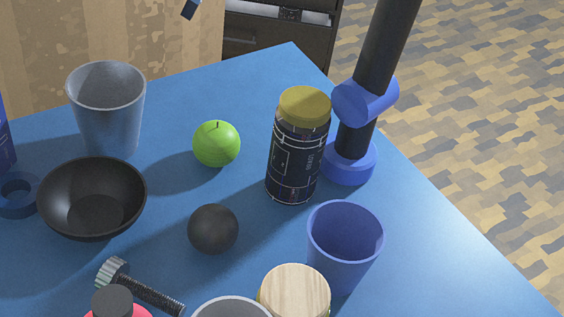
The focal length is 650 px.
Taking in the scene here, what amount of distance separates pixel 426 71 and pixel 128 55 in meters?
1.672

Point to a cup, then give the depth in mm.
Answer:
(107, 94), 800 mm

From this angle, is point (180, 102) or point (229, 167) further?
point (180, 102)

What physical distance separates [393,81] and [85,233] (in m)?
0.385

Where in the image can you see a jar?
(298, 144)

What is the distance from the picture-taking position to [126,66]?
2.542ft

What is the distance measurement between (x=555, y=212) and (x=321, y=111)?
5.534 feet

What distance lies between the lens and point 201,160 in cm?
78.6

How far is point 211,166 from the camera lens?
79.2 centimetres

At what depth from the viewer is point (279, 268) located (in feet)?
1.917

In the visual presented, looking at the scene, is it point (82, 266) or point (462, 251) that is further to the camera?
point (462, 251)

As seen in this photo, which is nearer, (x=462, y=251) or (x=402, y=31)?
(x=402, y=31)

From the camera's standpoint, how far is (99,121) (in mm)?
729

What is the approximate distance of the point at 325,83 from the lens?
95.4 centimetres

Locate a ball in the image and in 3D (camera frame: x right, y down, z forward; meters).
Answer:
(213,229), at (-0.072, 0.074, 0.679)

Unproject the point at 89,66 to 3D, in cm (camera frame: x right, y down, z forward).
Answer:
(-22.9, -10.9, 76.7)

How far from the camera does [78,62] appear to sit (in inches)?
43.46

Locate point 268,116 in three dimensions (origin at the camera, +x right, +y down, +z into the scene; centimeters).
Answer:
(-1.9, -5.8, 88.9)

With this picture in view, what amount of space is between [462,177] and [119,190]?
1.642m

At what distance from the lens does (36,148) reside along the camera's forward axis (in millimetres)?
795
